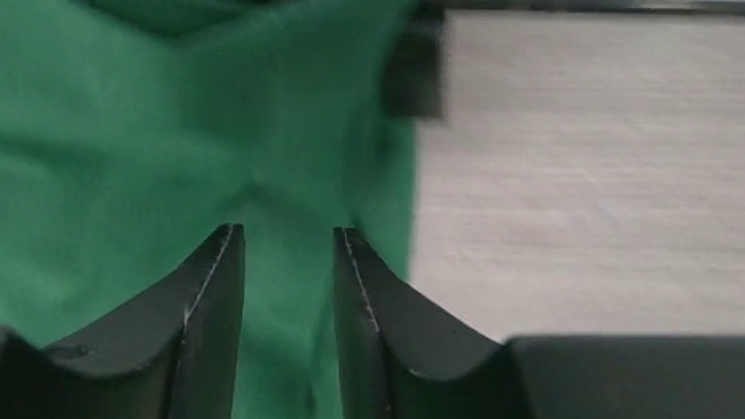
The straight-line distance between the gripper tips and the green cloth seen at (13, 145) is 8 centimetres.
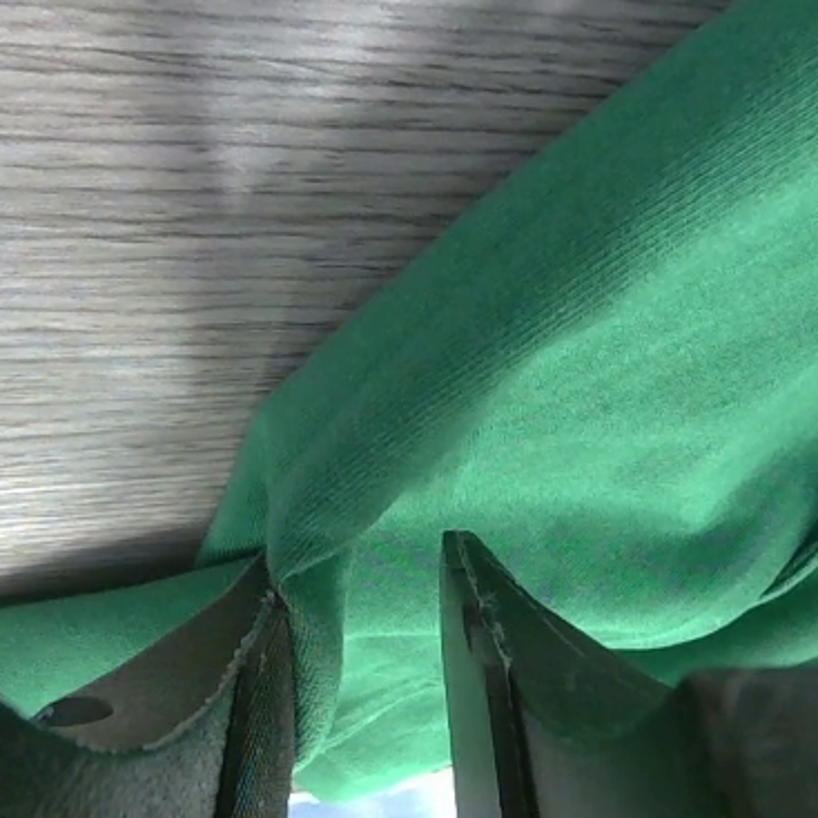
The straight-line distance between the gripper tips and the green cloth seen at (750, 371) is 7 centimetres.
